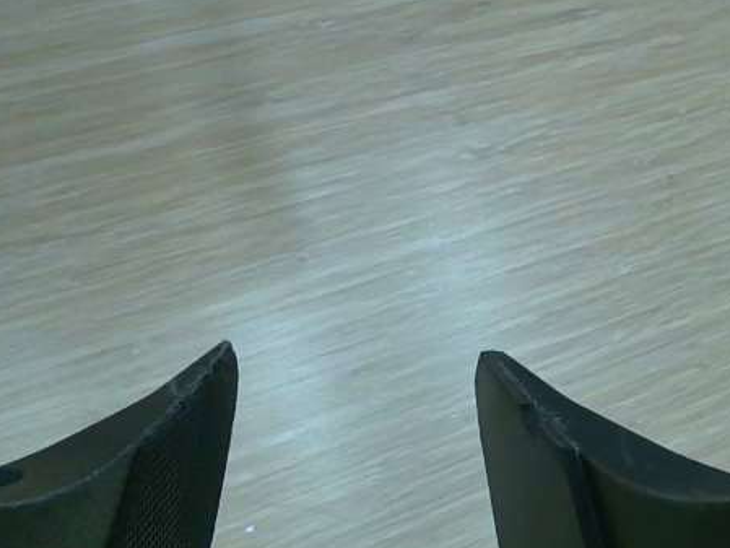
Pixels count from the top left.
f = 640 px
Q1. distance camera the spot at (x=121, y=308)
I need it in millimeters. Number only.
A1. 264

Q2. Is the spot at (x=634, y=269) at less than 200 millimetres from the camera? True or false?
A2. False.

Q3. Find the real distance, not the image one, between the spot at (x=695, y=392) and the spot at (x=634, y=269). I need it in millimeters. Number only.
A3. 90

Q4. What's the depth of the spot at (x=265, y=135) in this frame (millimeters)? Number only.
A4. 268

